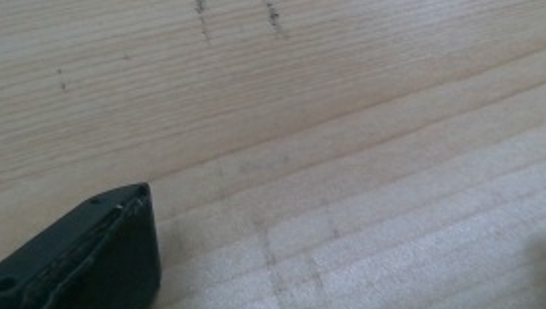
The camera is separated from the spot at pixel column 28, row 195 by 4.5 inches.
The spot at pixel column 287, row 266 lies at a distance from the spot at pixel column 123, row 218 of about 1.5 inches.
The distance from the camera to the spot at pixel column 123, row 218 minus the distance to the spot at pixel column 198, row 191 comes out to -1.3 inches.
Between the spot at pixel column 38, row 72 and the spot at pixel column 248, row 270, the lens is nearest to the spot at pixel column 248, row 270.
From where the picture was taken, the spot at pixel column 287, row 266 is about 3.8 inches away.
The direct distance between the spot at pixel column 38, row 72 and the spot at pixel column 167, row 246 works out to 2.7 inches.
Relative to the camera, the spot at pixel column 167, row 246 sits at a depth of 4.0 inches.
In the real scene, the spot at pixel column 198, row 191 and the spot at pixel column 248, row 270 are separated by 0.9 inches, point to point.
